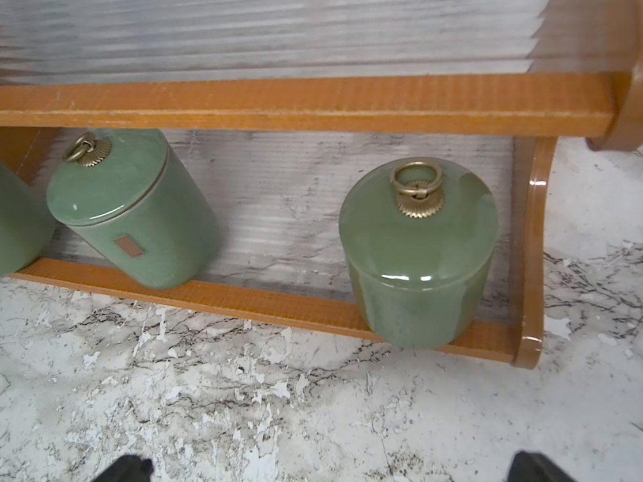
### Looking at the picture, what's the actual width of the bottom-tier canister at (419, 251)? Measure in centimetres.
7.0 cm

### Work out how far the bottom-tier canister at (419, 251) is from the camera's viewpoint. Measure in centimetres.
17.2 cm

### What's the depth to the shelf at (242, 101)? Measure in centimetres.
15.7 cm

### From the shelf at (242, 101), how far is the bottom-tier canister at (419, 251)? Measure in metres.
0.095 m

